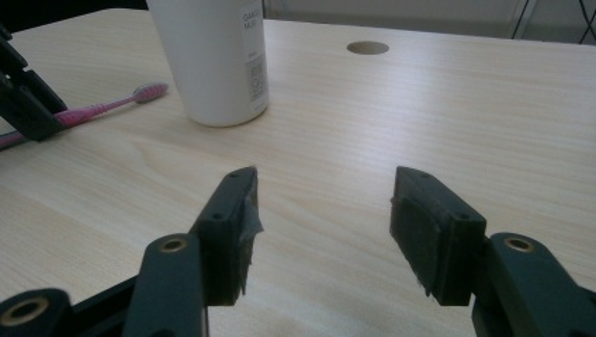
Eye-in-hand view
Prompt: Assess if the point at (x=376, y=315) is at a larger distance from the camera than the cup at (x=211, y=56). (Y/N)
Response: N

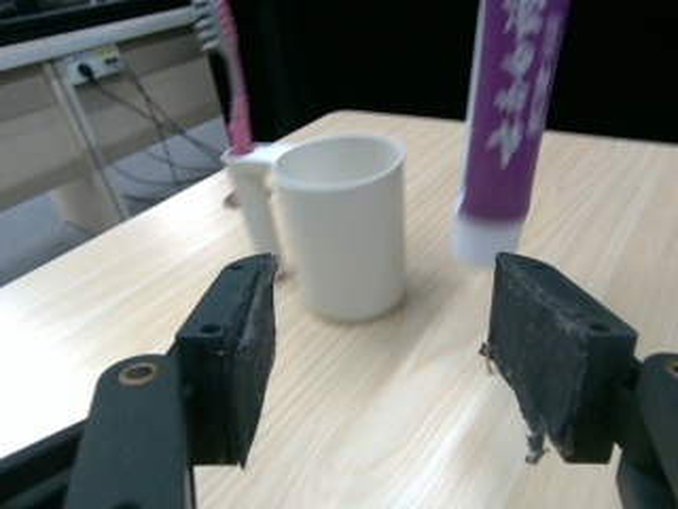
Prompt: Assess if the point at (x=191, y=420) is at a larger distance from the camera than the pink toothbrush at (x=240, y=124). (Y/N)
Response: N

